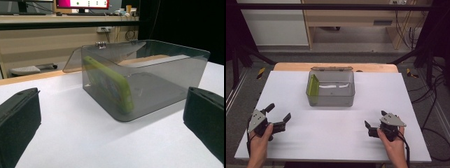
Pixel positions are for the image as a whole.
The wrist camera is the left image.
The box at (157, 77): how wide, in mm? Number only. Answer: 255
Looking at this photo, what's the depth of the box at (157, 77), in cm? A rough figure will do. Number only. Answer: 24
